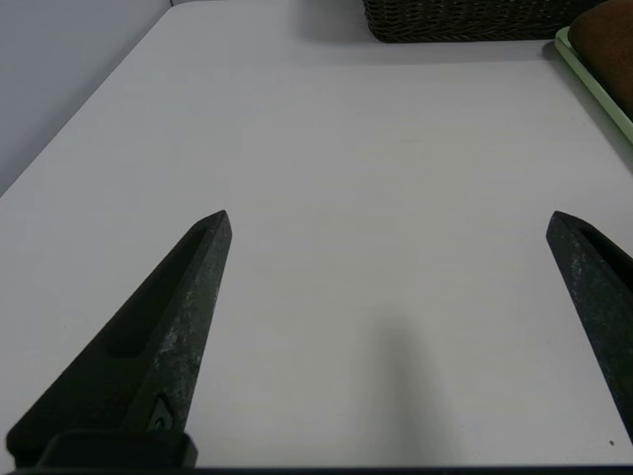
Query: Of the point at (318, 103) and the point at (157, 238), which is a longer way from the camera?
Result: The point at (318, 103)
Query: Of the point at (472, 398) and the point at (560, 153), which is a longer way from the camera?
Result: The point at (560, 153)
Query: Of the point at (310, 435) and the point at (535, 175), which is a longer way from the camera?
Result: The point at (535, 175)
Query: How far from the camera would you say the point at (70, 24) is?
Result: About 39.3 cm
